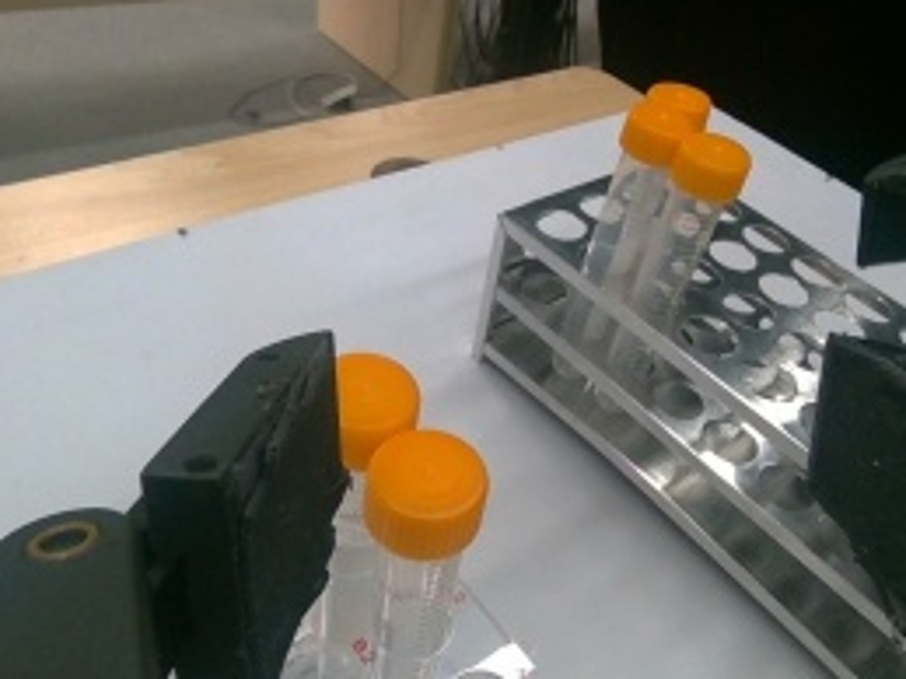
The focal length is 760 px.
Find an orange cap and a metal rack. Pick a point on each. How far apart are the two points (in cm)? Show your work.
Orange cap: pixel (425, 470), depth ≈ 12.8 cm
Metal rack: pixel (697, 432), depth ≈ 25.6 cm
Difference across the image ≈ 7.9 cm
Depth difference = 25.6 − 12.8 = 12.8 cm
Distance = √(difference across the image² + depth difference²) = √(7.9² + 12.8²) = 15.0 cm
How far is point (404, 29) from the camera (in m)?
1.86
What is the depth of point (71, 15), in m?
2.07
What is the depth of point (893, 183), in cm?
16.5
